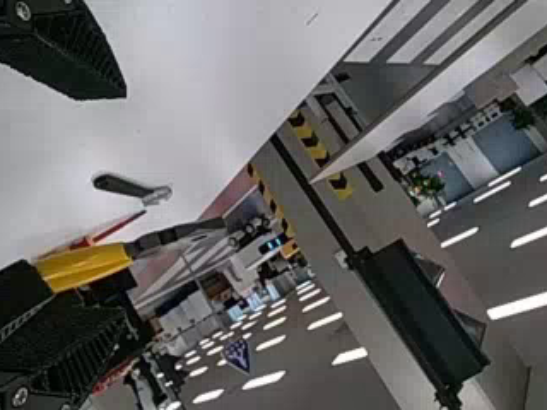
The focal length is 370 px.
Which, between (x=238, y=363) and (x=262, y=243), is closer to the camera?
(x=238, y=363)

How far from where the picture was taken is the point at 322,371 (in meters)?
5.329

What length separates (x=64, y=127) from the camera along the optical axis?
33.8cm

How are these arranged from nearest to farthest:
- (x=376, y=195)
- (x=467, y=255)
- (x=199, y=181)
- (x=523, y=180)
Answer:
(x=199, y=181) < (x=376, y=195) < (x=467, y=255) < (x=523, y=180)

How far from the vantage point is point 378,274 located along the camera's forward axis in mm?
1884

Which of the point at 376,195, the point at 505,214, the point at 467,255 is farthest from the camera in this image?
the point at 505,214

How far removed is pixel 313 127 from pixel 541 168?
1034.2cm

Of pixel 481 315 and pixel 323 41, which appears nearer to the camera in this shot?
pixel 323 41

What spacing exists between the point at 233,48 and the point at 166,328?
11.261 m

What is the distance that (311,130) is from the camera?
9.131ft

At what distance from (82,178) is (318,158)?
2.424 metres

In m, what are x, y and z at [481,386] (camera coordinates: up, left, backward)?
(-1.191, -1.354, -2.443)

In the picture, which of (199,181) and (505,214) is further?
(505,214)

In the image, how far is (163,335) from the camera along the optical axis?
10652mm

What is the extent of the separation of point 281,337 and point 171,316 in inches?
144.00

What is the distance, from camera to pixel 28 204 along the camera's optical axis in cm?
41.8

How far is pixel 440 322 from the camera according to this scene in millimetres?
1806

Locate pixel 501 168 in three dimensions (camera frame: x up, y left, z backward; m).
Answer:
(1.147, -7.083, -11.637)

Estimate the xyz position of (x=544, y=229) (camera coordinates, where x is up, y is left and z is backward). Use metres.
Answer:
(-0.379, -4.141, -5.741)

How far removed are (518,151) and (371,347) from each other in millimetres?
11079

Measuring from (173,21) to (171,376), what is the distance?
916.8cm

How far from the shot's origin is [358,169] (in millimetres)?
2809

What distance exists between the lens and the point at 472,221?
9191mm
